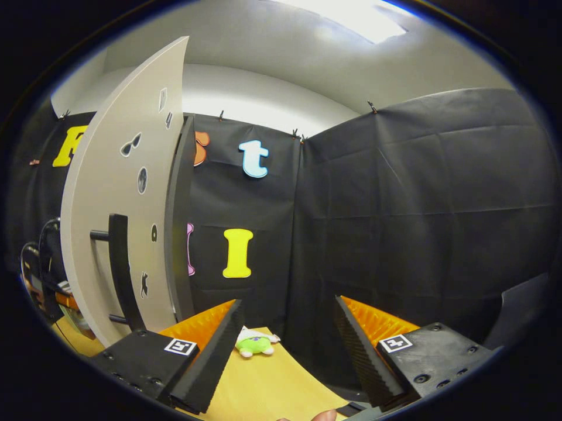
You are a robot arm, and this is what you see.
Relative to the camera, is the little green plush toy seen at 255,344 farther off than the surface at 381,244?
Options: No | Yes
No
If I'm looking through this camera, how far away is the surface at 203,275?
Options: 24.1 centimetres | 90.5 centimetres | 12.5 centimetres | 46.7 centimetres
90.5 centimetres
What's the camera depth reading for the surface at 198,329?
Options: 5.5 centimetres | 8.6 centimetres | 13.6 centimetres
8.6 centimetres
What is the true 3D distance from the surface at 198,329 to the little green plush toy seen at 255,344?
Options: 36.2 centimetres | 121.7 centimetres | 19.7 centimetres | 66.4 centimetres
66.4 centimetres
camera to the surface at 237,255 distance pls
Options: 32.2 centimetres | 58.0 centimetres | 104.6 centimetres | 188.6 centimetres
104.6 centimetres
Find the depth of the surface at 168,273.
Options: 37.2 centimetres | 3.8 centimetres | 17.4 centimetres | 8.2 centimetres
37.2 centimetres
